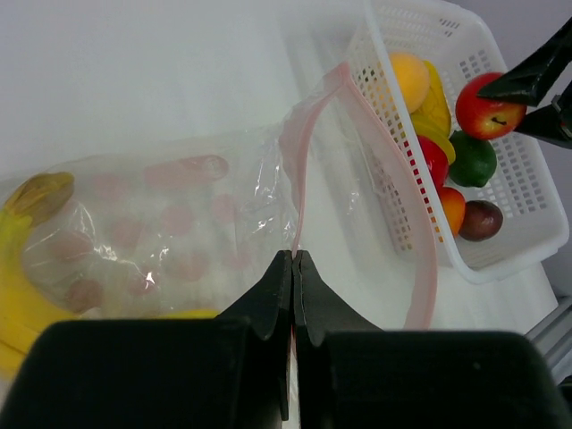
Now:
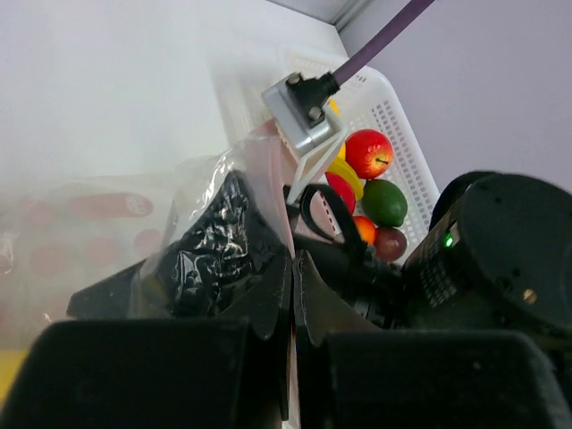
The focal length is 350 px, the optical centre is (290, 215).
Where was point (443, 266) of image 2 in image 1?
moved
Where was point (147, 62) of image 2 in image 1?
[214, 23]
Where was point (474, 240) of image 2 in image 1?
moved
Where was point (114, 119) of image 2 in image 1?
[186, 92]
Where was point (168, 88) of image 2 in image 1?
[238, 51]
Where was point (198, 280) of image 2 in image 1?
hidden
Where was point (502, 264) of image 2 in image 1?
moved
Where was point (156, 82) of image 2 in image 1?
[225, 46]
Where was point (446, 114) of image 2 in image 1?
hidden
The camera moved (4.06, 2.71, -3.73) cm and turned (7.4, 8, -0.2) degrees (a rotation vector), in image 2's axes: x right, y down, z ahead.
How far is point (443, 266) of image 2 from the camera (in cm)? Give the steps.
In image 1: it moved, so can't triangulate
Depth ≈ 12.5 cm
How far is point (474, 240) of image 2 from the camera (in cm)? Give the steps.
In image 1: it moved, so can't triangulate
Depth ≈ 11.2 cm
